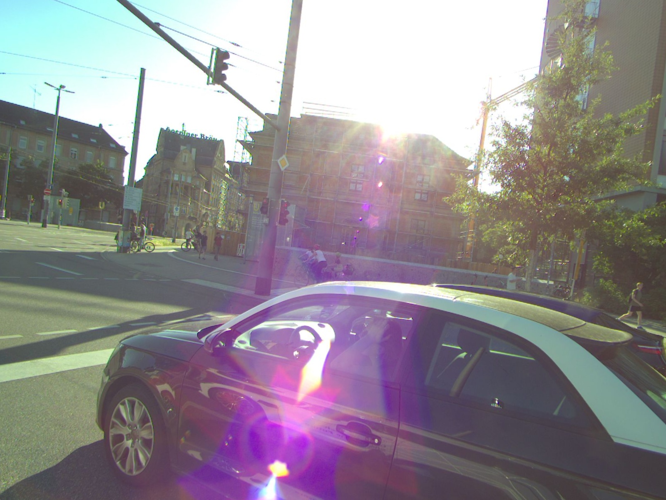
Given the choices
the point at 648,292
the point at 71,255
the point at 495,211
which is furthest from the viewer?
the point at 648,292

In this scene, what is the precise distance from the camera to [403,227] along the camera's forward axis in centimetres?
3789

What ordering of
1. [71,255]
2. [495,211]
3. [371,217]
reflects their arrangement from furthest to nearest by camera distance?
[371,217] > [71,255] > [495,211]

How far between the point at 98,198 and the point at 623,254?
82.0 meters

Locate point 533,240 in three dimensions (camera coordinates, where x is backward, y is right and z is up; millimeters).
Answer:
(-9499, 4729, 217)

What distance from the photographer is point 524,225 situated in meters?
10.3

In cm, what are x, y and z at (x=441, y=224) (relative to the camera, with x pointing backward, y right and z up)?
(-3789, 1009, 224)

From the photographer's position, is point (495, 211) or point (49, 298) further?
point (495, 211)

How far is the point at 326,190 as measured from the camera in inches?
1479

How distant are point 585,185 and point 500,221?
2035mm

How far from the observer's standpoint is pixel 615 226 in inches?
332

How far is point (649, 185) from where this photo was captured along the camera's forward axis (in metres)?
7.75

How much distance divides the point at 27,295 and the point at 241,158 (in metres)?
30.1

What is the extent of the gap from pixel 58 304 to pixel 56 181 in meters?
86.9

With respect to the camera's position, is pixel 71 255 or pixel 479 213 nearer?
pixel 479 213

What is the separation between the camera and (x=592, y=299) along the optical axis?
2390cm

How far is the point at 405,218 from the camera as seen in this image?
38.0 m

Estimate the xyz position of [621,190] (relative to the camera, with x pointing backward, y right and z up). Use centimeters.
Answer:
(-931, 668, 133)

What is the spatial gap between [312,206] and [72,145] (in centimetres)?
6617

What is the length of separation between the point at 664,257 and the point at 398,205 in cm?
2077

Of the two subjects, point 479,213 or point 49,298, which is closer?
point 49,298

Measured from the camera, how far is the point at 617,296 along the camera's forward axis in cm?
2235

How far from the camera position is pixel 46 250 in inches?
803
